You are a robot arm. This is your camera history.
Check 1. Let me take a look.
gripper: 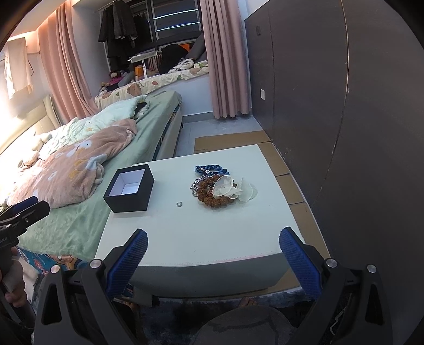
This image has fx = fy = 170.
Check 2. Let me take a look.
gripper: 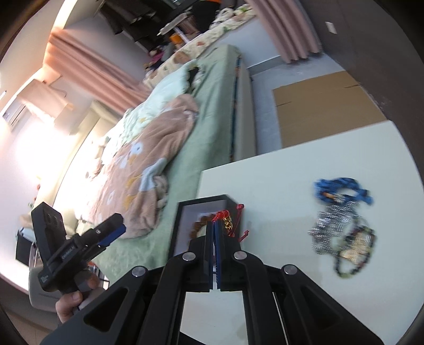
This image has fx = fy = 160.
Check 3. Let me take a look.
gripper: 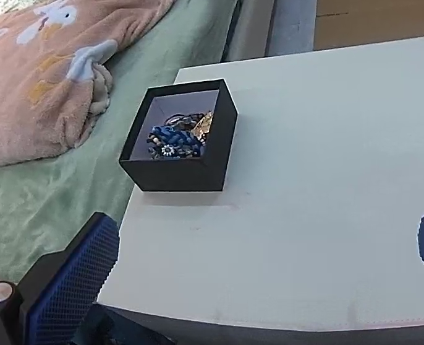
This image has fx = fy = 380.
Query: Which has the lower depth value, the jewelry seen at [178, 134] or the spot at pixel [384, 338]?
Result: spot at pixel [384, 338]
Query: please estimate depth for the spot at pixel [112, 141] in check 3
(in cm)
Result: 54.2
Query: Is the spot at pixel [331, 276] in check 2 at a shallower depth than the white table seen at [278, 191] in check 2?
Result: Yes.
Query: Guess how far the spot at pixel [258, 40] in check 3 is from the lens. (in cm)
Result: 103.2
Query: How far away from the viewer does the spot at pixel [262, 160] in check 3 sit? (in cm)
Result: 42.6
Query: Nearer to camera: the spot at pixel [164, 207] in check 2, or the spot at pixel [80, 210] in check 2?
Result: spot at pixel [164, 207] in check 2
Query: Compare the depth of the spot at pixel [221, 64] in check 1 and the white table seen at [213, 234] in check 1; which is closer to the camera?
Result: white table seen at [213, 234] in check 1
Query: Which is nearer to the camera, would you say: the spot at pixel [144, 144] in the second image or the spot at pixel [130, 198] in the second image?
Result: spot at pixel [130, 198] in the second image
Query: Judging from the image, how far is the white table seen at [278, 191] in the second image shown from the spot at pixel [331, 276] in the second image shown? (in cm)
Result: 16.2
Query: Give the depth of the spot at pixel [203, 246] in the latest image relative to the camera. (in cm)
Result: 39.0
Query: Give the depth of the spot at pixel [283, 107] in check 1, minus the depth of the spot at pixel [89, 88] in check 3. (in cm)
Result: 44.7
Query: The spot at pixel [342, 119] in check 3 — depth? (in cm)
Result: 41.5
